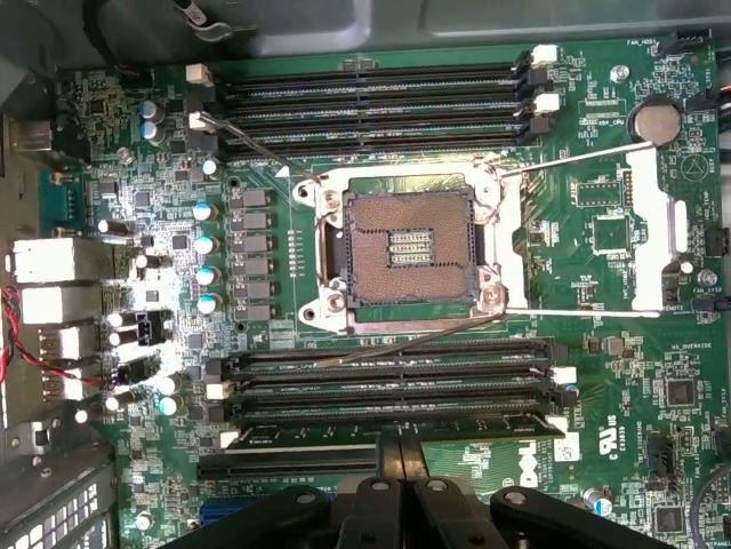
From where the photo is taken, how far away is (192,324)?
20.9 cm

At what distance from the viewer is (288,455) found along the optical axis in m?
0.206

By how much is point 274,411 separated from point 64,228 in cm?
12.7

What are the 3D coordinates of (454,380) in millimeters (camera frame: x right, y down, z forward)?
(41, 46, 204)

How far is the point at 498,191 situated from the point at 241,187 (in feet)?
0.383

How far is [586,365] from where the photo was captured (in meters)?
0.205

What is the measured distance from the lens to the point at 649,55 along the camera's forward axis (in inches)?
7.96

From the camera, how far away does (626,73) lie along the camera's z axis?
0.665 feet

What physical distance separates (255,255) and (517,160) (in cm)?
12.7

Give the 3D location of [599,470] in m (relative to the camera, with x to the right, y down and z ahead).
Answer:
(0.108, 0.088, 0.205)

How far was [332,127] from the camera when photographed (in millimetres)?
202

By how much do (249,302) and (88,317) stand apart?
7.1cm

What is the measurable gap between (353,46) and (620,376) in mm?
194

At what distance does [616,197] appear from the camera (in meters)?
0.203

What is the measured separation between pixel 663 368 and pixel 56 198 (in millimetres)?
287

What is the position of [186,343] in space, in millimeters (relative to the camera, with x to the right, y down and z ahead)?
(-83, 30, 209)

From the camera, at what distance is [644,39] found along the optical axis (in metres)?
0.202

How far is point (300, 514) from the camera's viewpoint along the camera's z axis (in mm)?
92
